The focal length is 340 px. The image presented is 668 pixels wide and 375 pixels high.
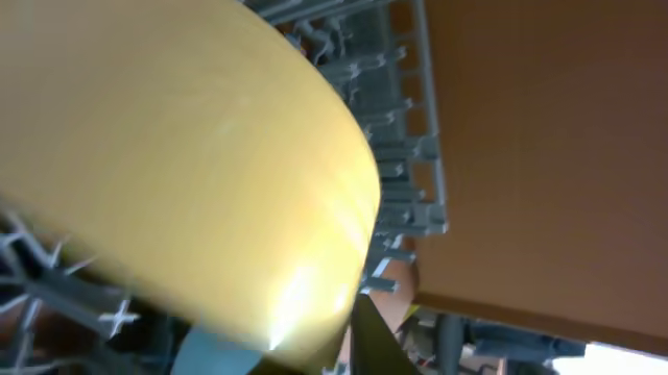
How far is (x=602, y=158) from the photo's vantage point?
396 millimetres

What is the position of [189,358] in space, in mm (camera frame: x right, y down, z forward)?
(-79, 97, 188)

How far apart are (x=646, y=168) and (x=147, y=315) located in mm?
513

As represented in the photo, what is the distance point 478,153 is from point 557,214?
134mm

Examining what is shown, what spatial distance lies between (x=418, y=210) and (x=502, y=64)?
0.205 metres

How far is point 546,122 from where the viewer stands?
0.406 m

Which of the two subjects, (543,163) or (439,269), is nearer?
(543,163)

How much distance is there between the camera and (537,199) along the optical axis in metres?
0.459

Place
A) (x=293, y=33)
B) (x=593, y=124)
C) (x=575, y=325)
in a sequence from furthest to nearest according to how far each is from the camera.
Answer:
(x=575, y=325)
(x=593, y=124)
(x=293, y=33)

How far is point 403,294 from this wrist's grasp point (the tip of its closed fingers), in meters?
0.566

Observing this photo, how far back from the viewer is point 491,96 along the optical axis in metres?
0.421

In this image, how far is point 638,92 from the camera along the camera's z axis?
0.351 metres

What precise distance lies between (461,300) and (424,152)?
358 mm

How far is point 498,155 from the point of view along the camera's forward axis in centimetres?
45.4

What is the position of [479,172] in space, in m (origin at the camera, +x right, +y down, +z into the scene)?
(0.211, -0.020, 0.479)

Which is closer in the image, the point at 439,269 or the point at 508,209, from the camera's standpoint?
the point at 508,209

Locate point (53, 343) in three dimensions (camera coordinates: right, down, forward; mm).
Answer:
(-145, 82, 175)

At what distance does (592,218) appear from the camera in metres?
0.437

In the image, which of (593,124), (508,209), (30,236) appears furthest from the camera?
(508,209)

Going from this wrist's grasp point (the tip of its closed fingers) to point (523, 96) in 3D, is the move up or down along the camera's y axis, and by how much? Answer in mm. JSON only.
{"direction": "up", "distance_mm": 144}

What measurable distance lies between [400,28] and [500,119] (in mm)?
174

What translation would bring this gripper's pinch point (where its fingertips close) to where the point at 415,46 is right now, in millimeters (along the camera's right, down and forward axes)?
(95, -192, 283)

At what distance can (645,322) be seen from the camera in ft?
1.600

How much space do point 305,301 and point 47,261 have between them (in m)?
0.160

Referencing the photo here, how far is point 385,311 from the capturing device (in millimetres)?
556

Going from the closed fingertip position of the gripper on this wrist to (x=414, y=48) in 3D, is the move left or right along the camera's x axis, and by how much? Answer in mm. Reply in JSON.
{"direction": "right", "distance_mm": 95}

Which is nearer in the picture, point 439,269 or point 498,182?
point 498,182
